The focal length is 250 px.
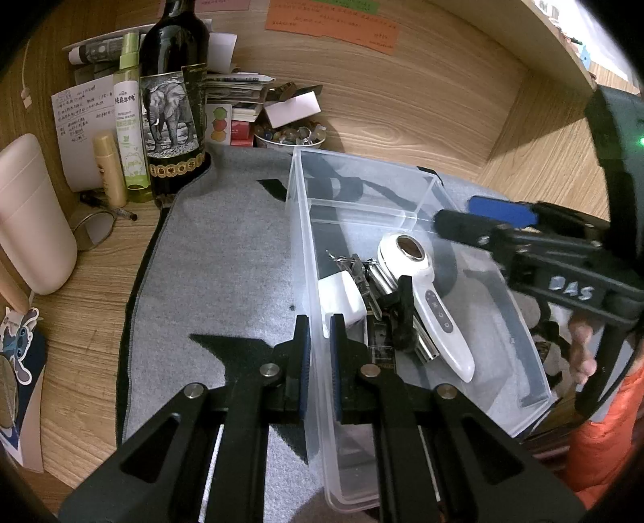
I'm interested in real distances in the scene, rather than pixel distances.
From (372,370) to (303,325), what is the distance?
4.0 centimetres

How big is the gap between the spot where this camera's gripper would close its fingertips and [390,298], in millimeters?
76

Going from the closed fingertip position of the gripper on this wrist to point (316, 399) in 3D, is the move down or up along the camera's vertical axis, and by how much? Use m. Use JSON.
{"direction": "down", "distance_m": 0.022}

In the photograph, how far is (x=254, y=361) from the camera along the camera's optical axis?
0.515 feet

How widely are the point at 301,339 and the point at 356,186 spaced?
195 mm

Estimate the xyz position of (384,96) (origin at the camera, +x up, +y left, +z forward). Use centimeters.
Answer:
(29.1, -11.1, 35.8)

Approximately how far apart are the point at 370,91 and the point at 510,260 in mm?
392

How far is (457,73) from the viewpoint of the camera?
31.5 centimetres

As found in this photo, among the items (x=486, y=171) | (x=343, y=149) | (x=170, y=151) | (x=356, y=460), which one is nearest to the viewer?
(x=356, y=460)

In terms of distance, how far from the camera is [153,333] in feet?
0.49

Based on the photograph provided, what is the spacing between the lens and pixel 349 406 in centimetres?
6.5

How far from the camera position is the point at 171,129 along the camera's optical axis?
0.574ft

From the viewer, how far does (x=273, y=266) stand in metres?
0.21

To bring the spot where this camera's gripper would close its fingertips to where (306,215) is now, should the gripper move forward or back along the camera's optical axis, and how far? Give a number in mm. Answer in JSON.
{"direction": "forward", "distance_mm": 22}

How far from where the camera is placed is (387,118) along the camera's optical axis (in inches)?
15.41

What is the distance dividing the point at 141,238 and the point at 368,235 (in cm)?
25.5

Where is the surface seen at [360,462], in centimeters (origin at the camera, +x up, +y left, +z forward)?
(-13.4, -2.6, 12.2)

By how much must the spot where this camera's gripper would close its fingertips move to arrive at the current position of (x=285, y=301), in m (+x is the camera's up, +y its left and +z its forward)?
(0.002, 0.029, 0.064)

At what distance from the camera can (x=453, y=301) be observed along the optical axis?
23.6cm

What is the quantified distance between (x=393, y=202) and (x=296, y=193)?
0.14m

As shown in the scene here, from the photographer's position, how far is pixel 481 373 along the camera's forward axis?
181mm

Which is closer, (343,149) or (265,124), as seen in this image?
(265,124)

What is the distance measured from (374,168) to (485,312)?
0.20 m

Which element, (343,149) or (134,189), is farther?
(343,149)

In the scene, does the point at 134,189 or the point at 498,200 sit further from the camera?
the point at 134,189

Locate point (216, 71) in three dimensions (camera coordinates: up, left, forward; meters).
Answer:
(0.234, 0.132, 0.219)

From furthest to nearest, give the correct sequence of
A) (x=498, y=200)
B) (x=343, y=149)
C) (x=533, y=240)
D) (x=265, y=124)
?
1. (x=343, y=149)
2. (x=265, y=124)
3. (x=498, y=200)
4. (x=533, y=240)
